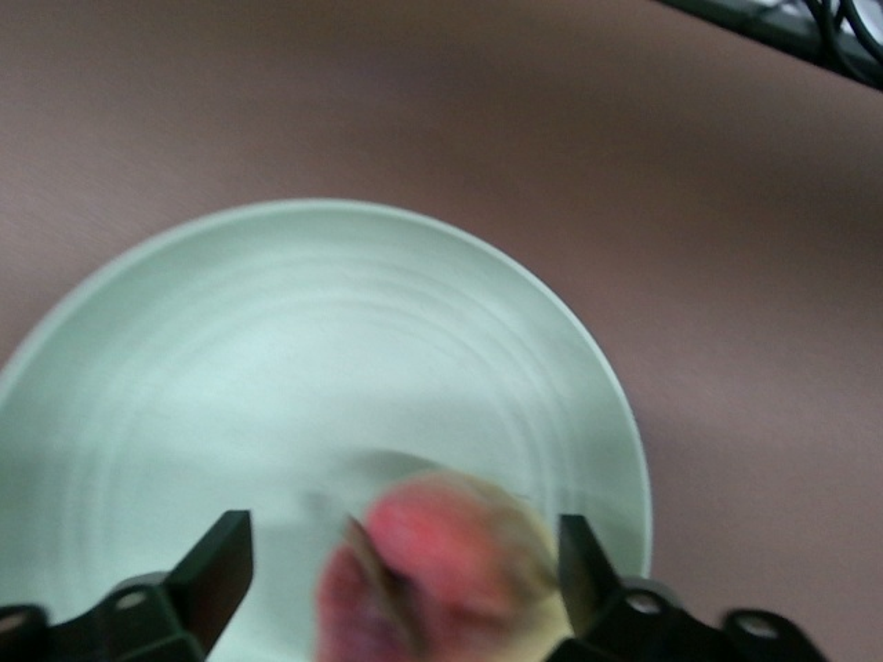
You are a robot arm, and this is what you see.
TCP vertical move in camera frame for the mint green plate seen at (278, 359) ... Up
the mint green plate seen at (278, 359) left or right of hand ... Left
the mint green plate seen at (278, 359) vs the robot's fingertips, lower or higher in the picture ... Higher
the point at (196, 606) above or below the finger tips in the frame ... Below
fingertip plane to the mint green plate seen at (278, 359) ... 0.038m
